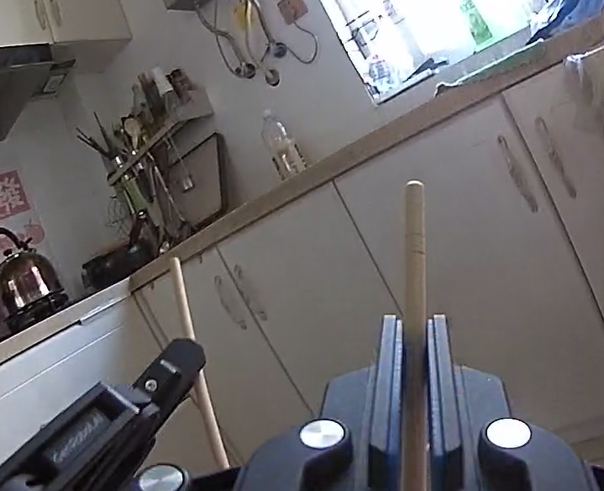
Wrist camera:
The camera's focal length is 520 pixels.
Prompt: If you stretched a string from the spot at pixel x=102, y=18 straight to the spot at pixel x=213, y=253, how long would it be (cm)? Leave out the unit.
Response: 122.3

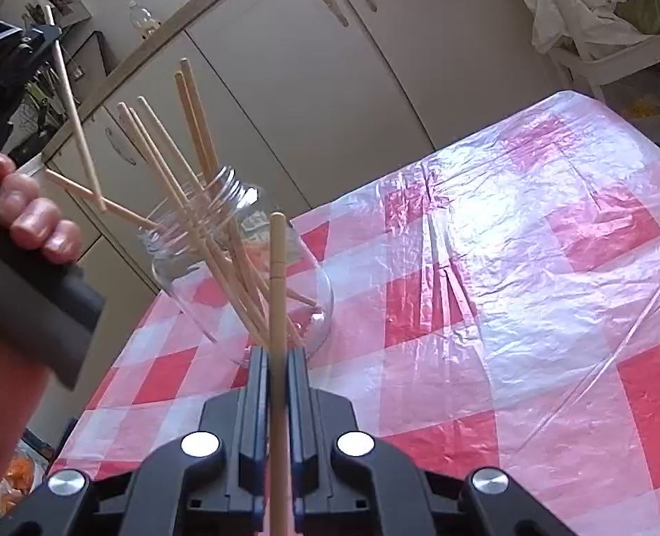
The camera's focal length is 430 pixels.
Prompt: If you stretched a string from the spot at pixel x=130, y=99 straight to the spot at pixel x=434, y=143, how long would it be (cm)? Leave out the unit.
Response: 80.4

